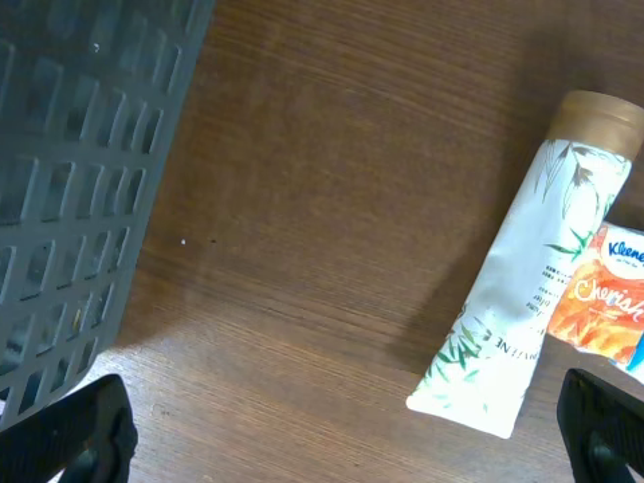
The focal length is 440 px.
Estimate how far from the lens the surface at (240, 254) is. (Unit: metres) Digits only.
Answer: 0.309
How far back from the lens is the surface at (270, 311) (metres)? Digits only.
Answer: 0.309
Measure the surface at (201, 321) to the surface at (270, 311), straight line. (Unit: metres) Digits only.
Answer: 0.051
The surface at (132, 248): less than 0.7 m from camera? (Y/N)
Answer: Y
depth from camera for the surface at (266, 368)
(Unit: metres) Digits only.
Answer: 0.312
